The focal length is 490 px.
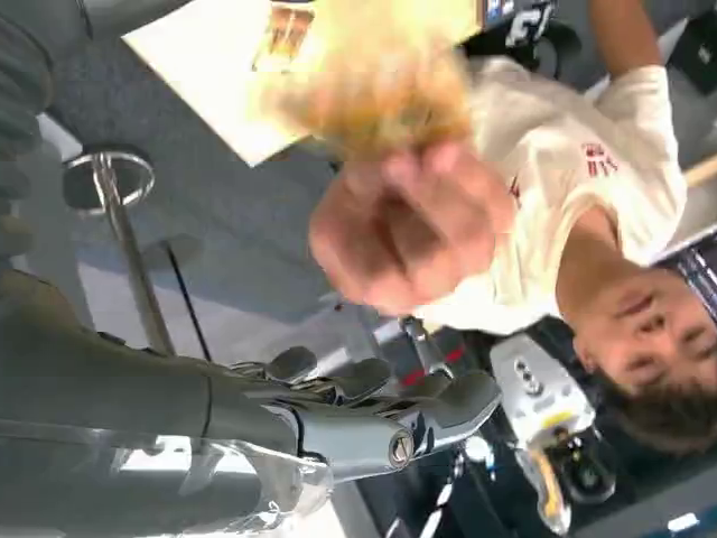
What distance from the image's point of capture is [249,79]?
56.9cm

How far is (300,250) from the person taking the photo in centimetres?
280.7

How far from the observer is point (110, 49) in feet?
4.214

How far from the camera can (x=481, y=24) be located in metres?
0.707

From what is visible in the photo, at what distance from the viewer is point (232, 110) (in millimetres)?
600
